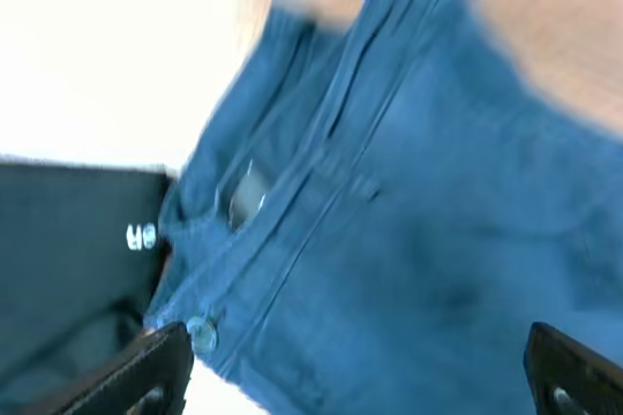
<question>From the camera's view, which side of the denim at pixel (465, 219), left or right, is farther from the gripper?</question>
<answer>Right</answer>
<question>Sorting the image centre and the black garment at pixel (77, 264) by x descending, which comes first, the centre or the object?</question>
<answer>The centre</answer>
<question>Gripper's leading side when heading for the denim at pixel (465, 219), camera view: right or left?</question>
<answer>Right</answer>
